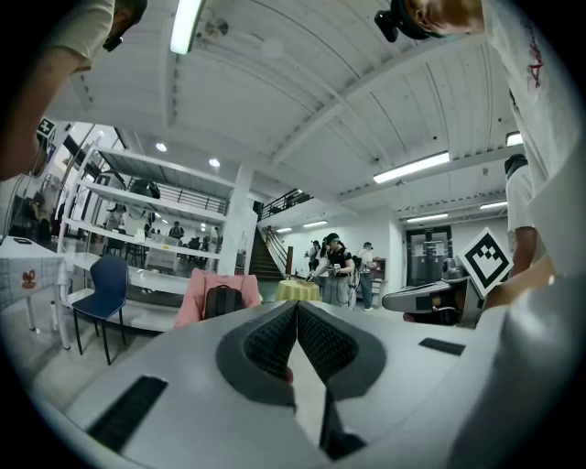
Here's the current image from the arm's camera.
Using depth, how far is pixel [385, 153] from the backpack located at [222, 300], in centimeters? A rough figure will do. About 260 cm.
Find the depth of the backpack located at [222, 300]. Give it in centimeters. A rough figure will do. About 94 cm.
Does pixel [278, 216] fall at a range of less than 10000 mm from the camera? Yep.
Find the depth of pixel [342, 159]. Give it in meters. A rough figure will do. About 2.26 m.
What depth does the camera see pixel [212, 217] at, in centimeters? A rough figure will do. About 136 cm.
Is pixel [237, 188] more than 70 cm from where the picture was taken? Yep.
